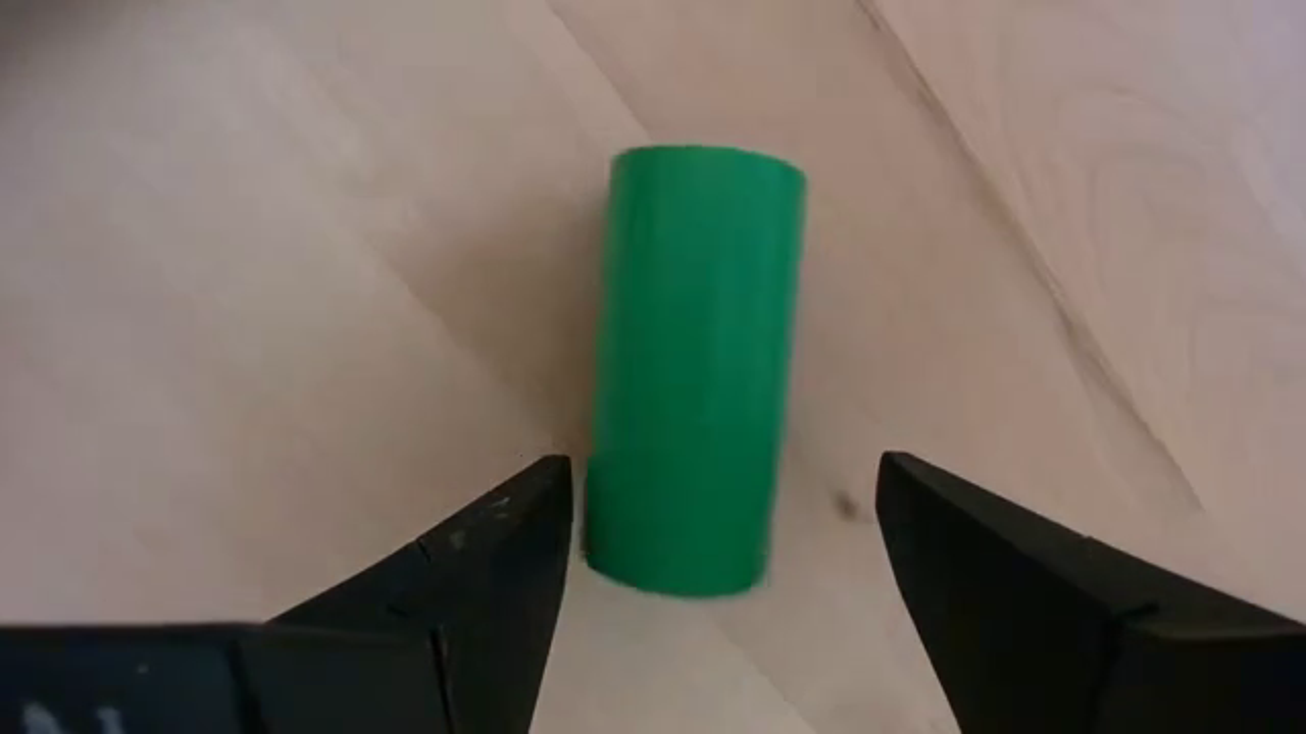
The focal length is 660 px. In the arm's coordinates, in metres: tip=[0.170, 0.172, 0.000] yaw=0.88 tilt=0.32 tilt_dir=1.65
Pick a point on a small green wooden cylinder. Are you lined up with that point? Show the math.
Small green wooden cylinder: pixel (694, 368)
Where the gripper would land: (719, 488)
Offset right in the image ≈ -0.008 m
Offset up in the image ≈ 0.023 m
Image right, in the arm's axes = (cos(yaw), sin(yaw)) = (cos(0.88), sin(0.88)) = (0.637, 0.771)
Image up, in the arm's axes = (-sin(yaw), cos(yaw)) = (-0.771, 0.637)
Move = offset right × image right + offset up × image up = -0.008 × (0.637, 0.771) + 0.023 × (-0.771, 0.637) = (-0.023, 0.008) m
New position = tip + move = (0.170, 0.172) + (-0.023, 0.008) = (0.147, 0.180) m
Distance to move = √((-0.023)² + 0.008²) = 0.024 m
Lined up (within 0.02 m)? 0.024 ≥ 0.02, so no
